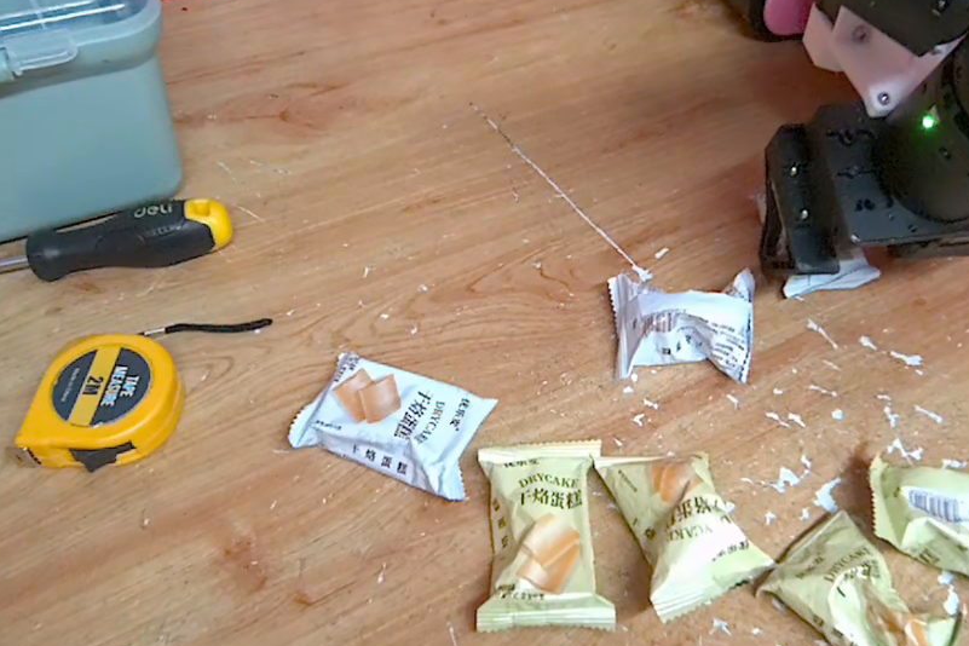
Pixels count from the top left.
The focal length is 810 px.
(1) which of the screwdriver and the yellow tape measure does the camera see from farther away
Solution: The screwdriver.
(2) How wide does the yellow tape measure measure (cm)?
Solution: 6.3 centimeters.
